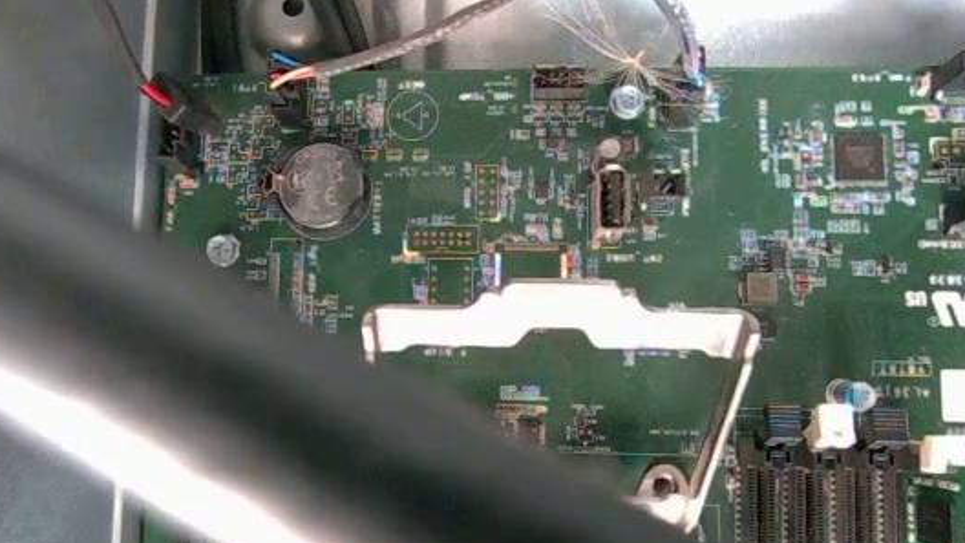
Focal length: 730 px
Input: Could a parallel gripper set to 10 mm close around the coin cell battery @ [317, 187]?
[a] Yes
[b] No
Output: [b] No
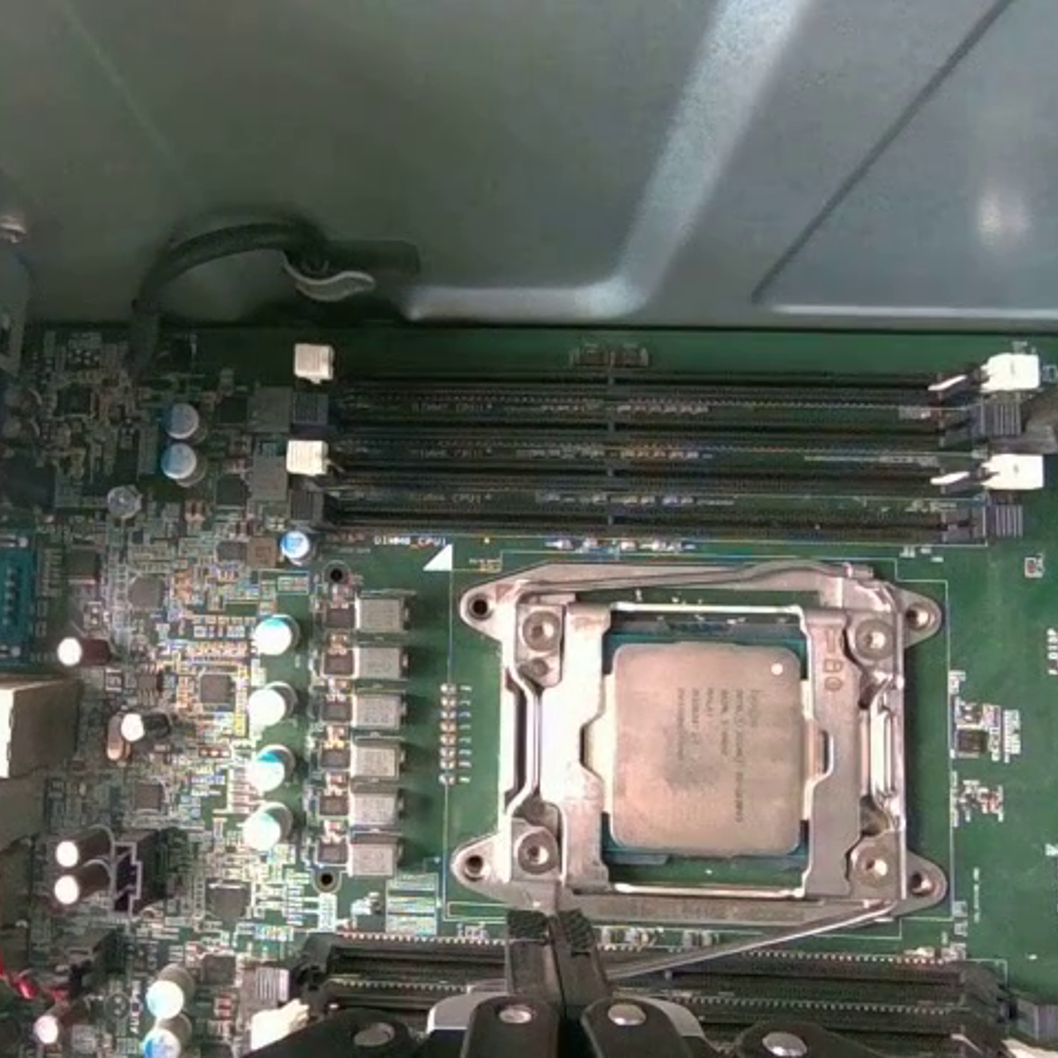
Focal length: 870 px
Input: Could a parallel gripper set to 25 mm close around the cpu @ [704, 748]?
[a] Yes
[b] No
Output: [b] No
